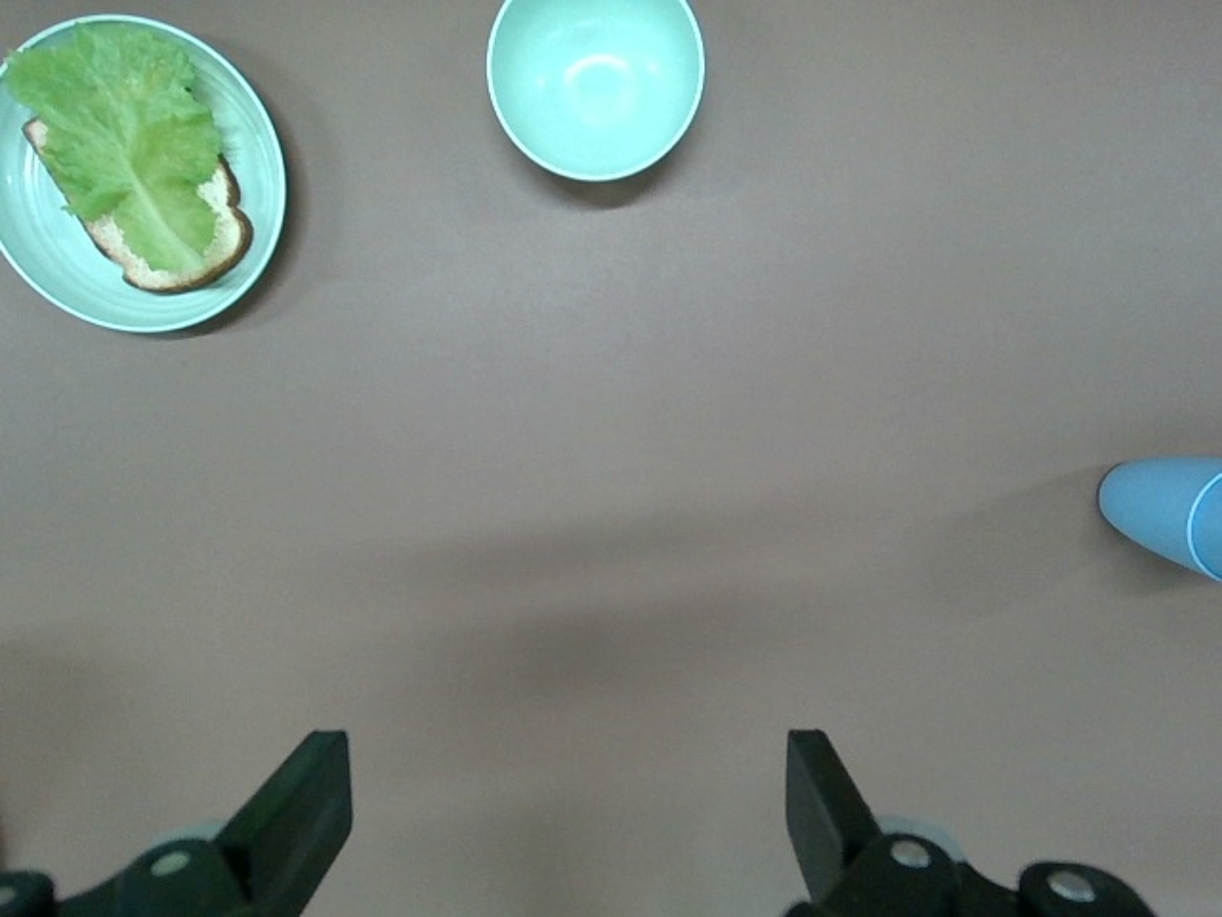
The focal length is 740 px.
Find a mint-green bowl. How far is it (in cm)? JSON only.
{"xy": [596, 81], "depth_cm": 48.8}
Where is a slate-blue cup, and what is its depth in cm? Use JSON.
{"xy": [1165, 501], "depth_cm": 47.6}
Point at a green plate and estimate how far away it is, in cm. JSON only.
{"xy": [44, 239], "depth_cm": 49.1}
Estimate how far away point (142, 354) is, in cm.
51.3
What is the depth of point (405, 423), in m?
0.526
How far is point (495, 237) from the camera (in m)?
0.507
